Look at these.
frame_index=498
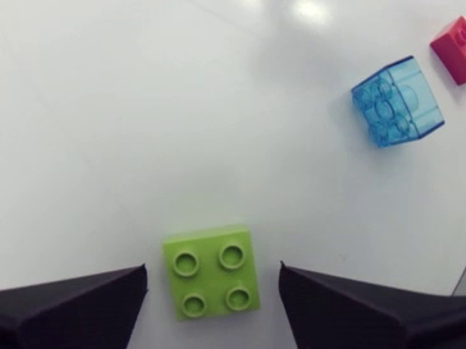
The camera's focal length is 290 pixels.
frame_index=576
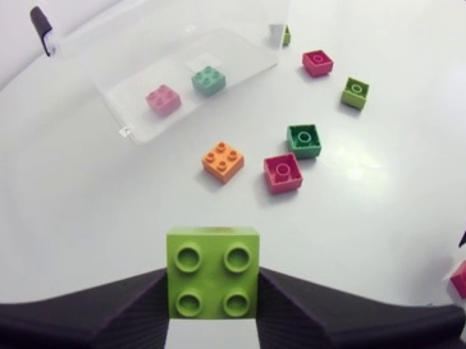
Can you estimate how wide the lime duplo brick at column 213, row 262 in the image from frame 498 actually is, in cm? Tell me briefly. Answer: Around 3.2 cm across.
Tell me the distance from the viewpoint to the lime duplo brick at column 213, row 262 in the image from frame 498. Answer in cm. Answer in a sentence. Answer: I'd estimate 10.0 cm.
